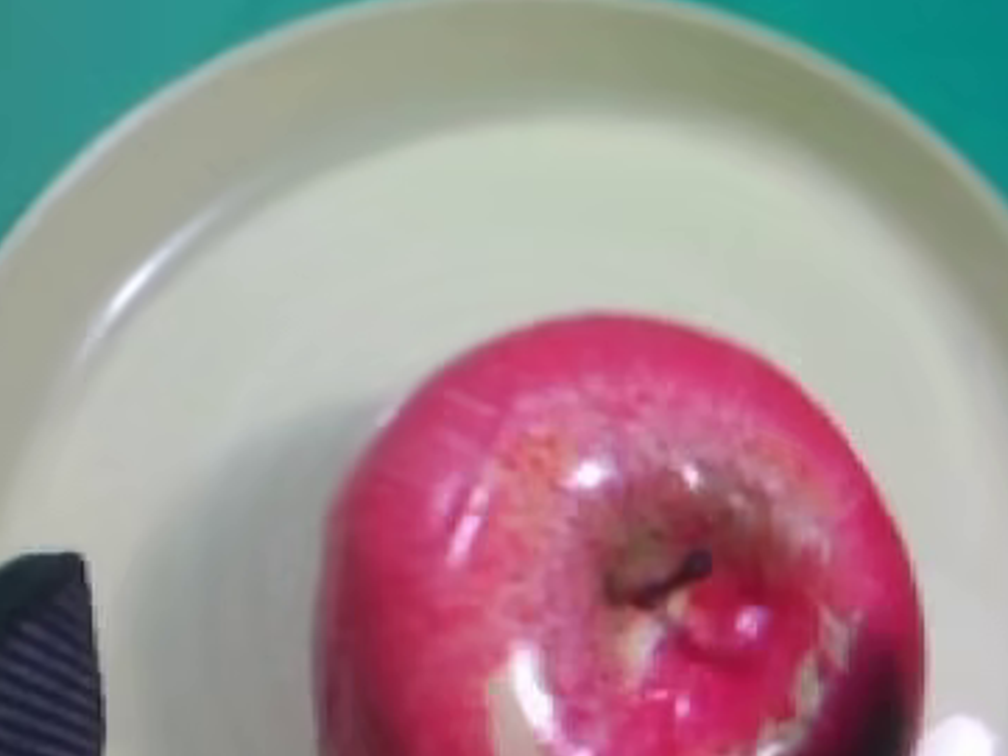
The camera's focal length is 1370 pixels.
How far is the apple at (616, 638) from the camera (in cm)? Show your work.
Actual size ~ 6.9 cm
Endpoints: (322, 638), (922, 638)
Size in the image = 922 - 322 = 600 px
Distance = focal length * actual size / size in the image = 1370 * 6.9 / 600 = 15.8 cm
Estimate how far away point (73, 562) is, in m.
0.115
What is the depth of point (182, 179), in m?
0.223
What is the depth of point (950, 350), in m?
0.236
